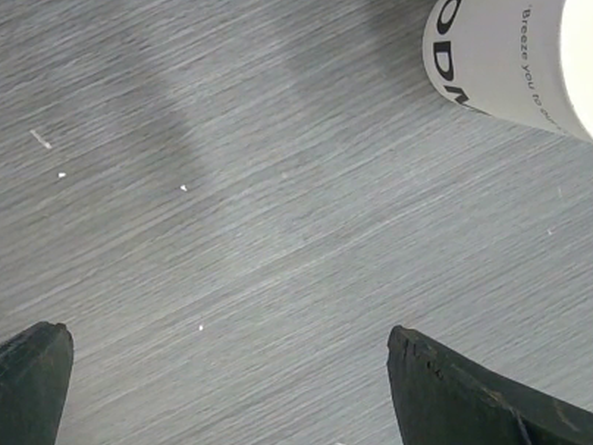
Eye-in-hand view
How far away does the spot at pixel (260, 419) sit from the point where this was shot in m? Number only. Answer: 0.315
Would you say the spot at pixel (244, 19) or the spot at pixel (524, 348) is farther from the camera? Answer: spot at pixel (524, 348)
How far back from the lens is the spot at pixel (304, 165) in m? Number only. Answer: 0.287
At what distance from the camera does the spot at pixel (226, 441) appear in m? Number only. Answer: 0.312
The spot at pixel (498, 301) — depth in m? Number only. Answer: 0.343
Could you estimate how far the spot at pixel (242, 310) is from the camera in m? Number only. Answer: 0.296
